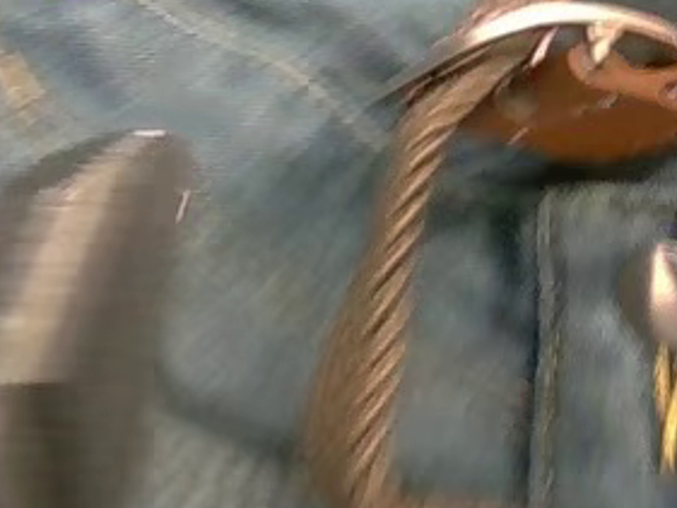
Estimate the camera's range to the surface at (324, 6). (Unit: centimetres) Don't use digits.
twenty centimetres
Estimate the camera's range to the surface at (654, 244). (Unit: centimetres) Don't use digits.
eighteen centimetres
Estimate the camera's range to the surface at (521, 400). (Unit: centimetres) Don't use digits.
eighteen centimetres
Estimate the camera's range to the surface at (632, 282). (Unit: centimetres) Don't use digits.
eighteen centimetres
Estimate the camera's range to the surface at (140, 18). (Unit: centimetres) Don't use digits.
nineteen centimetres
Estimate the camera's range to the surface at (555, 499). (Unit: centimetres) Don't use digits.
seventeen centimetres
If I'm looking through this camera, how far away is the surface at (543, 73), in centimetres? Don't use digits.
seventeen centimetres
